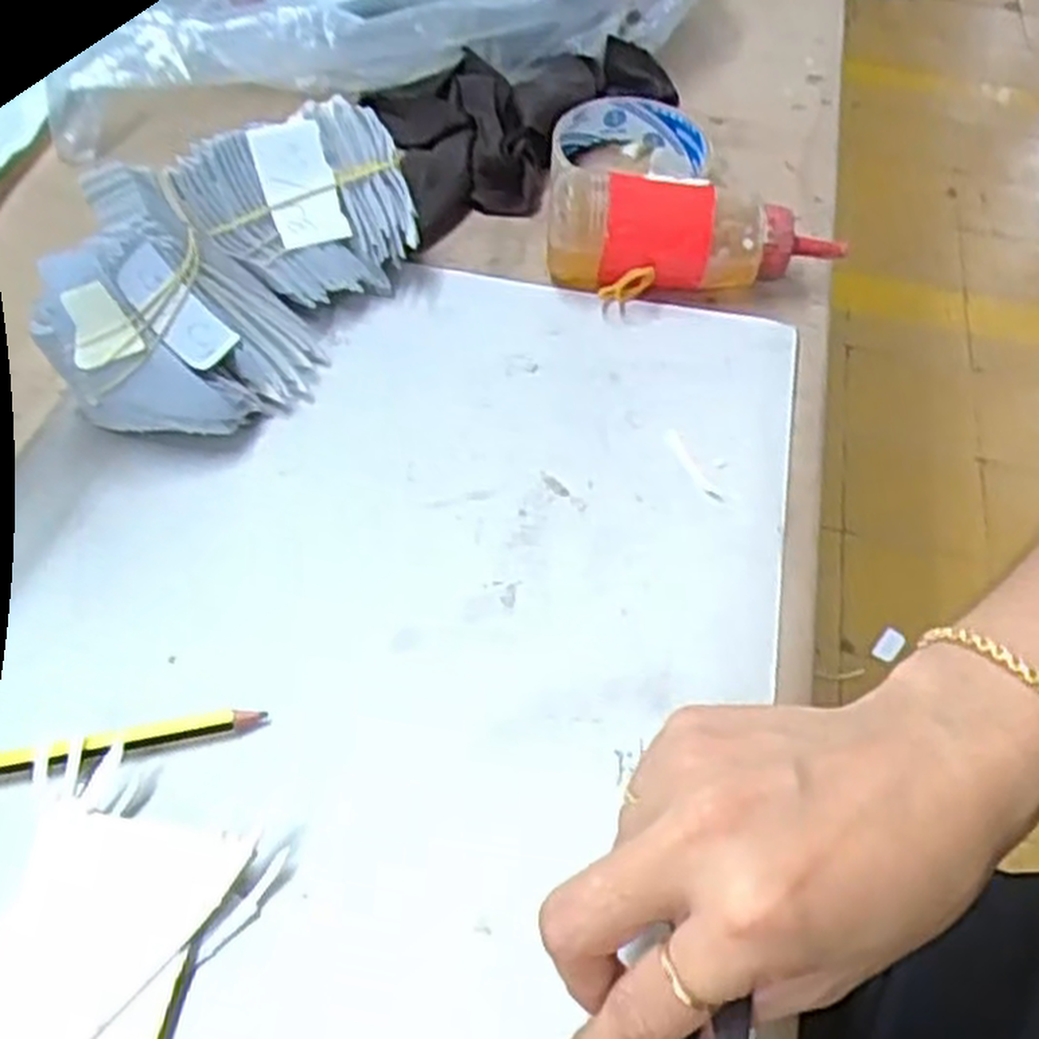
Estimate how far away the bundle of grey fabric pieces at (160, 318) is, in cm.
42.9
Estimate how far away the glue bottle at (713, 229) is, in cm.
49.3
